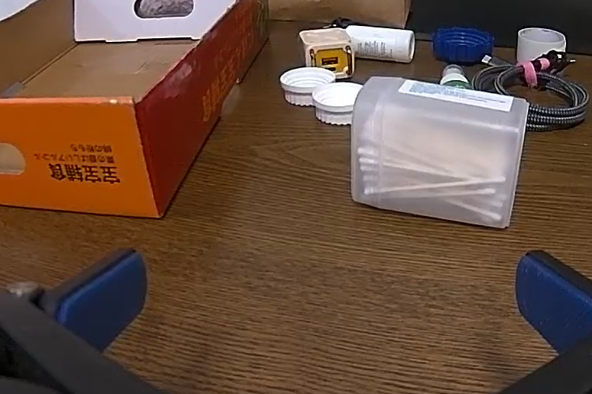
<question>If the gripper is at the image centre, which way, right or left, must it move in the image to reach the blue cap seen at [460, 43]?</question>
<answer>right</answer>
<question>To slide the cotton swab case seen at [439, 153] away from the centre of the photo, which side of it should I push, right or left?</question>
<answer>left</answer>
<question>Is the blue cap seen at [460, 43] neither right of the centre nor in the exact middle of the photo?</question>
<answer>no</answer>
